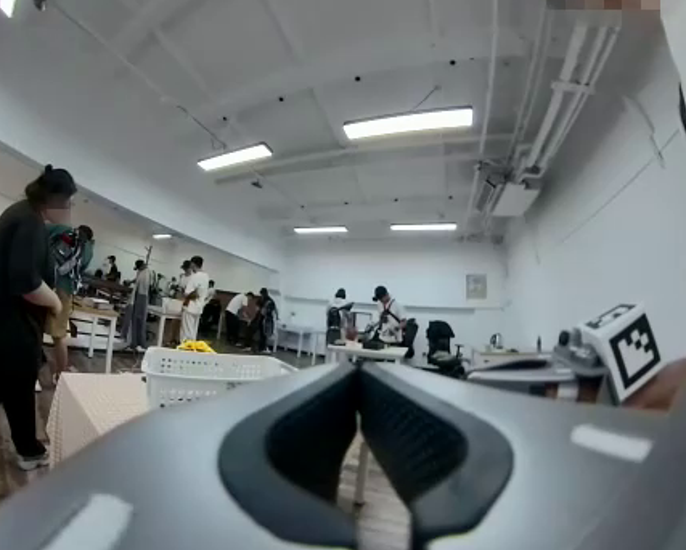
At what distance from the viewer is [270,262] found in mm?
5856

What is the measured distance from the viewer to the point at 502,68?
1691 mm

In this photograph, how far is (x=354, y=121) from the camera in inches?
75.67

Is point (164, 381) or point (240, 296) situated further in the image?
point (240, 296)

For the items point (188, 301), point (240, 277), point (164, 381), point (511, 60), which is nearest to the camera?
point (164, 381)

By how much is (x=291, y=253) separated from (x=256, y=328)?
6.579 feet

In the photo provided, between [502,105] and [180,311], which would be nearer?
[502,105]

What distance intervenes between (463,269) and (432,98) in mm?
3658

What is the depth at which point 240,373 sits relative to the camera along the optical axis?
27.84 inches

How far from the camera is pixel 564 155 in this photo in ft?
6.912

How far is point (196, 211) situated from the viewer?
3.956m

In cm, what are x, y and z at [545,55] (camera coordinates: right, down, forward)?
(166.8, -173.0, 111.6)

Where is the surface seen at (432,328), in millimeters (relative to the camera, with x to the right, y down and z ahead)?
(1668, 1032, 4373)

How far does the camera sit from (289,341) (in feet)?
18.730

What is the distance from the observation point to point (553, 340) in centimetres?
252.7

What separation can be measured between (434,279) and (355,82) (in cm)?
409.7

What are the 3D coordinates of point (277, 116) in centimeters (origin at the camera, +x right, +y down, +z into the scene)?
(-93.0, -215.9, 284.9)

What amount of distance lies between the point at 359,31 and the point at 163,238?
5951 mm

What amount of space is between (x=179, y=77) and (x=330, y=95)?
201.5 centimetres

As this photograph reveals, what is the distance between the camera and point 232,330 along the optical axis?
5566 mm

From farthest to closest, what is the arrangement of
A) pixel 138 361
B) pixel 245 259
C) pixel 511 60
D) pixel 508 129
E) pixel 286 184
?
pixel 245 259 → pixel 286 184 → pixel 138 361 → pixel 508 129 → pixel 511 60

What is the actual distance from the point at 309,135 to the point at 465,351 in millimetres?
4958

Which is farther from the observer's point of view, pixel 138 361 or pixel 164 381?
pixel 138 361
